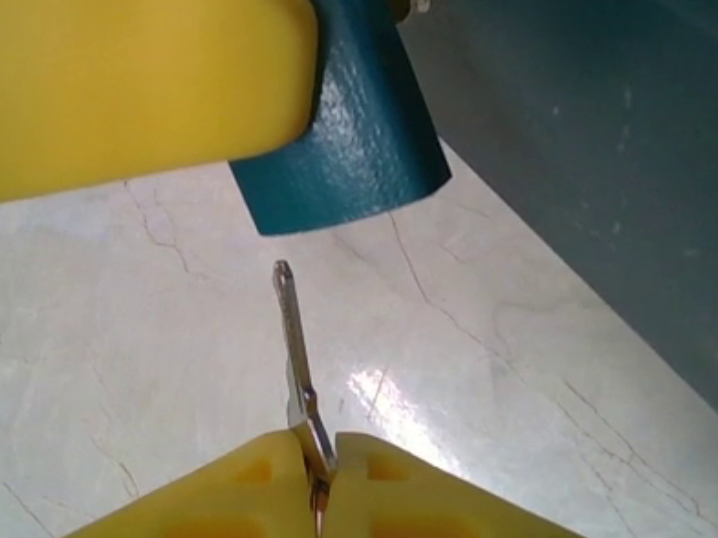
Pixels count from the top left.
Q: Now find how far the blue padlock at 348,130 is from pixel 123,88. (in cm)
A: 2.3 cm
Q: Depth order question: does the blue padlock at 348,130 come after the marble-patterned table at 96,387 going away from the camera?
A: no
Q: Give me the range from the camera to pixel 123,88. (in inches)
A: 2.6 in
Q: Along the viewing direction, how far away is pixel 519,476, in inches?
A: 5.9 in
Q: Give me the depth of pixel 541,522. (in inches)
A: 2.9 in
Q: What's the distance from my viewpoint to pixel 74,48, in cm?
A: 6.3 cm
